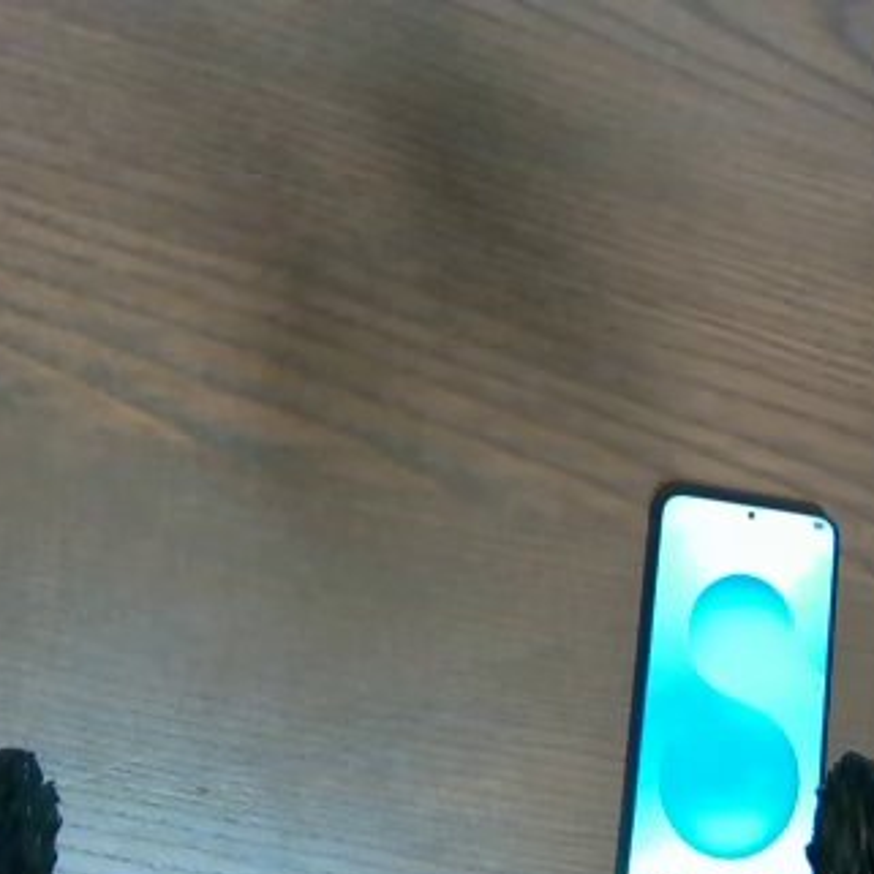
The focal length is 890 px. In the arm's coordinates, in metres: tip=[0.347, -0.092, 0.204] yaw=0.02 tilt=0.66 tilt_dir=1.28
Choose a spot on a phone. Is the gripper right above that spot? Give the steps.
Phone: pixel (728, 717)
Going straight down, the gripper lands at: (291, 689)
Gap right in the image ≈ 0.157 m
Gap up in the image ≈ -0.009 m
Image right, in the arm's axes = (cos(yaw), sin(yaw)) = (cos(0.02), sin(0.02)) = (1.000, 0.020)
Image up, in the arm's axes = (-sin(yaw), cos(yaw)) = (-0.020, 1.000)
Move = gap right * image right + gap up * image up = 0.157 * (1.000, 0.020) + (-0.009) * (-0.020, 1.000) = (0.157, -0.006) m
Target = tip + move = (0.347, -0.092) + (0.157, -0.006) = (0.504, -0.098) m
Distance to move = sqrt(0.157^2 + (-0.006)^2) = 0.157 m
Lined up (within 0.02 m)? 0.157 >= 0.02, so no
